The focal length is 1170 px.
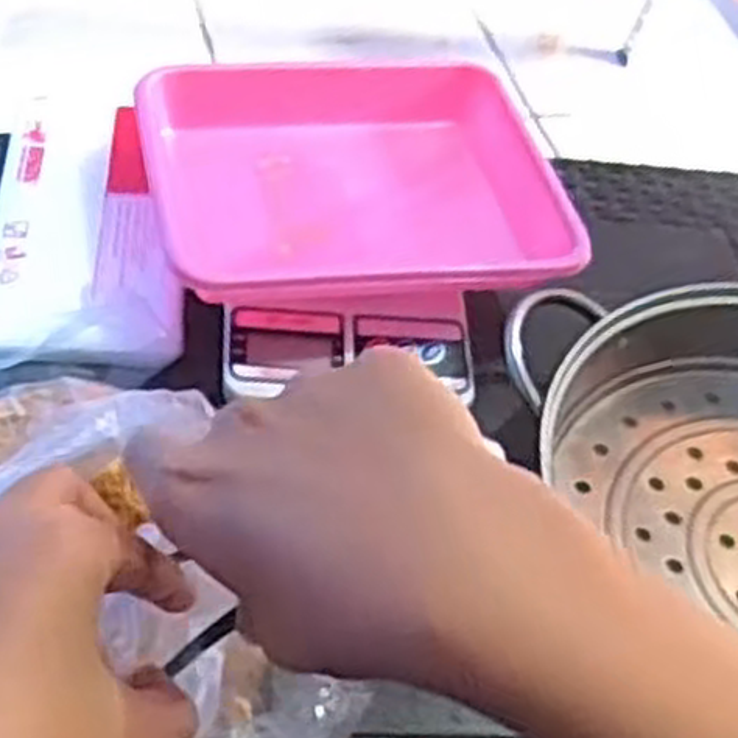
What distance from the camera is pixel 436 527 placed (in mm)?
247

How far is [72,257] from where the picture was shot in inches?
24.49

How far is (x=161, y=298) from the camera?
625 millimetres

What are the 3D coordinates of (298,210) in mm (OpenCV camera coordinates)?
(-40, -89, 651)

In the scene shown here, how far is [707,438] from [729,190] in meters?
0.212

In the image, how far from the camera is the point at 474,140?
2.325 ft

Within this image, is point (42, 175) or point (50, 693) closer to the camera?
point (50, 693)

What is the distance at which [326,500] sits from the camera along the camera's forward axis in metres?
0.255

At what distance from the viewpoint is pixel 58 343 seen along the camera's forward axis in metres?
0.569

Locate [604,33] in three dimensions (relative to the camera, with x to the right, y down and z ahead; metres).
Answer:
(0.342, -0.489, 1.705)

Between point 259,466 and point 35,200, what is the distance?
42.8 centimetres

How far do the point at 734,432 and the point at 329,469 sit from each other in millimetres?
433

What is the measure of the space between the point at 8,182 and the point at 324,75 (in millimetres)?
204

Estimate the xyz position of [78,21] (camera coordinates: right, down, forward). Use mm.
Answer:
(-421, -505, 1629)

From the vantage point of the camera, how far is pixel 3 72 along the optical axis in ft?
5.136

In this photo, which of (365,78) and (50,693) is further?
(365,78)

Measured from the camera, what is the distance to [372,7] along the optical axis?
5.568 feet

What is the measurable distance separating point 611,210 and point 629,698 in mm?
544

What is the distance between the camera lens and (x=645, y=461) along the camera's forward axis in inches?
24.46

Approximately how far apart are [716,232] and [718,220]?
13mm
